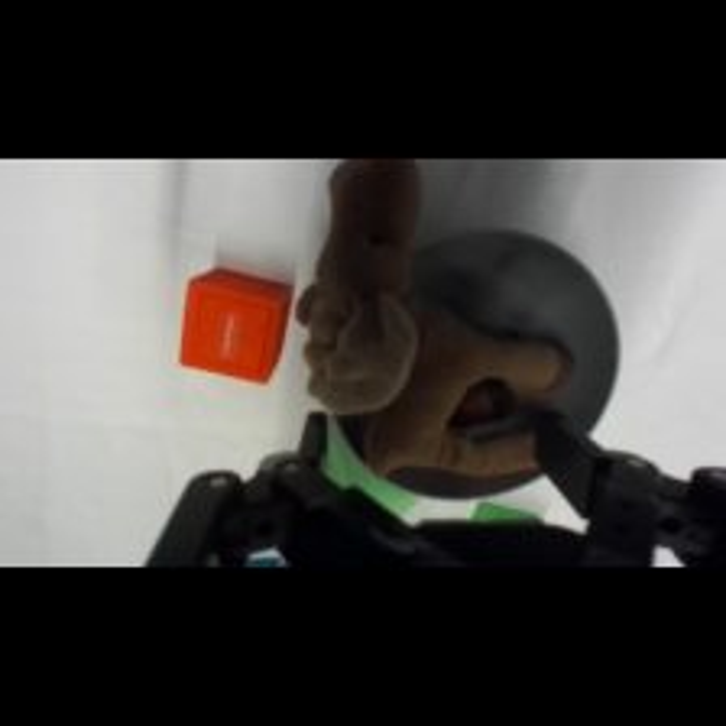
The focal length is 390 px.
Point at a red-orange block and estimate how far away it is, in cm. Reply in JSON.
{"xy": [234, 325], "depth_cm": 23.3}
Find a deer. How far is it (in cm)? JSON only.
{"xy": [380, 332], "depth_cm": 17.4}
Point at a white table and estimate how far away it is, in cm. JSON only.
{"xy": [98, 260], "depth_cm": 26.7}
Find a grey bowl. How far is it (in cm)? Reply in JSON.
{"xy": [588, 325], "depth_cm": 23.8}
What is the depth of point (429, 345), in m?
0.211
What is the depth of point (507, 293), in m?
0.267
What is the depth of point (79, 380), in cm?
29.7
